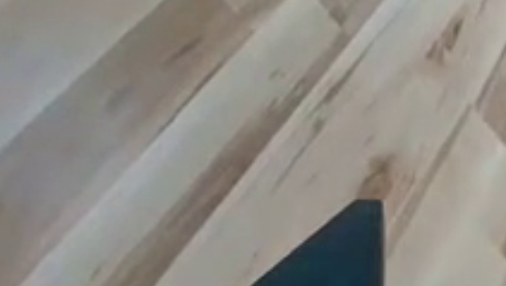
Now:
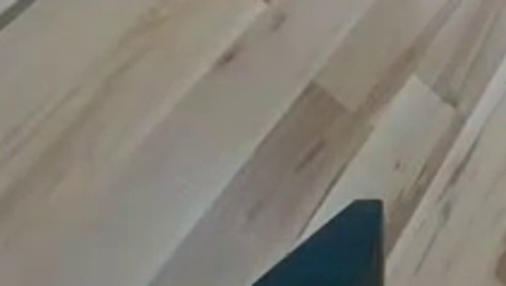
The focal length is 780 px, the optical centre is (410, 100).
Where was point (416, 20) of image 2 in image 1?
out of view
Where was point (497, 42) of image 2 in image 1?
out of view
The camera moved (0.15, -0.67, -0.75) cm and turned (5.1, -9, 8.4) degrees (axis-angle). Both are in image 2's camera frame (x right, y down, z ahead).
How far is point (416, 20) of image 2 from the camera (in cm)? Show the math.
Match in image 1: out of view, so can't triangulate
Estimated depth ≈ 48.1 cm
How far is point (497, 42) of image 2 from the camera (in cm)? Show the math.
Match in image 1: out of view, so can't triangulate
Estimated depth ≈ 51.0 cm
